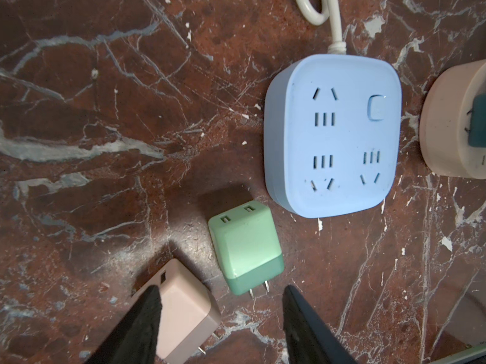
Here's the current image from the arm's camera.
Should the robot move its gripper left or right to get away from the blue power strip? Return JSON. Answer: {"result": "left"}
Is the pink plug at (x=183, y=311) to the right or left of the gripper in the image? Return JSON. Answer: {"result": "left"}
Sideways direction to move the gripper away from the green plug at (x=245, y=248)? Return JSON. Answer: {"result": "left"}
To get the blue power strip to the pink plug at (x=183, y=311), which way does it have to go in the frame: down or up? Return JSON. Answer: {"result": "down"}
The blue power strip doesn't move. Which direction in the frame, up or down, does the green plug at (x=245, y=248) have to travel to reach it? Return JSON. Answer: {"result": "up"}
